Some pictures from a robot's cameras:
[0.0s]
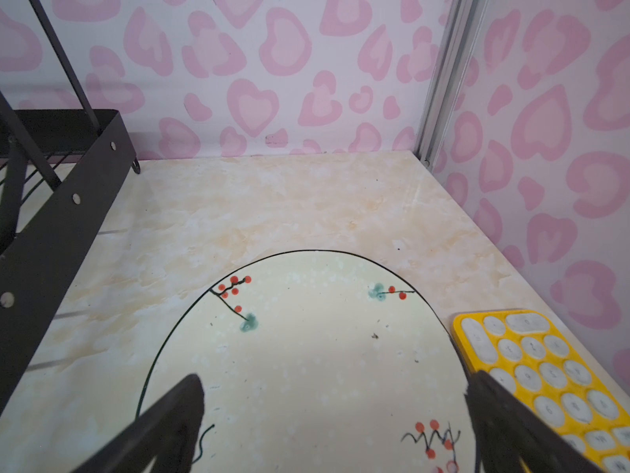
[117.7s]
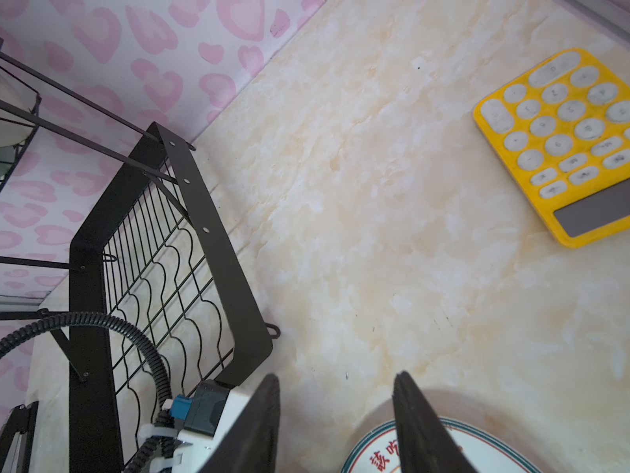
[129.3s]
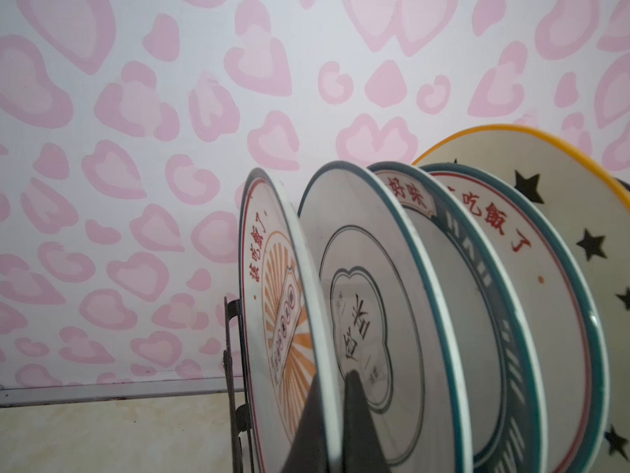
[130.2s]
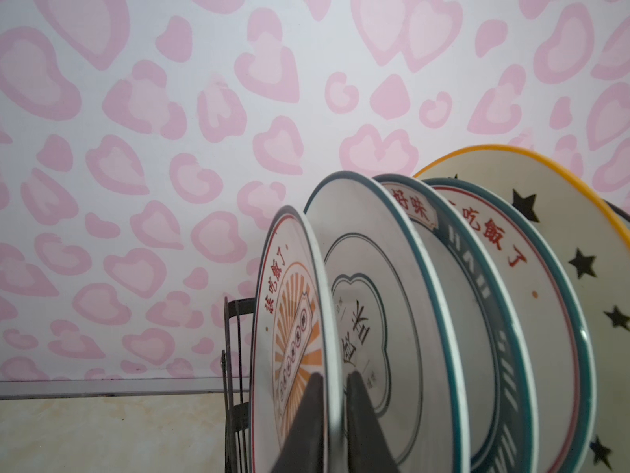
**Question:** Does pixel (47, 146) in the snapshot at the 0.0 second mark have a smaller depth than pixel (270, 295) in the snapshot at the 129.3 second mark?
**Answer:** No

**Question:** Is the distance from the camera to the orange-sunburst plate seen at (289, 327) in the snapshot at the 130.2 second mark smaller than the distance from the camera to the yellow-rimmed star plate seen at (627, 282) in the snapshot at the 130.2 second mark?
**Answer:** No

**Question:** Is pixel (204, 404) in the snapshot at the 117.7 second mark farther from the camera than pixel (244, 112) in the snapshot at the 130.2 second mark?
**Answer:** No

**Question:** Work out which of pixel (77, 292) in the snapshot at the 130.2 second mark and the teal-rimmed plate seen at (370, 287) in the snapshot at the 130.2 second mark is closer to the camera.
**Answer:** The teal-rimmed plate seen at (370, 287) in the snapshot at the 130.2 second mark

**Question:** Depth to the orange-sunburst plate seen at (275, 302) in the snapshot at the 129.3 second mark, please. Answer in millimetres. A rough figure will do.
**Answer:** Approx. 166 millimeters

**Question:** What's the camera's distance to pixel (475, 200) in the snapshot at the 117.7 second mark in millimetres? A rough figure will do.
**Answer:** Approx. 219 millimeters

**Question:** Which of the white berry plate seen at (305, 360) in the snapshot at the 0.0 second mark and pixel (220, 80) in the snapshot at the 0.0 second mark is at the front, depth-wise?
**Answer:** The white berry plate seen at (305, 360) in the snapshot at the 0.0 second mark

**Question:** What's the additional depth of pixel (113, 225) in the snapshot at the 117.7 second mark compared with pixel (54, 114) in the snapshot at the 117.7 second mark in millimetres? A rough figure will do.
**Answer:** Approx. 85 millimeters

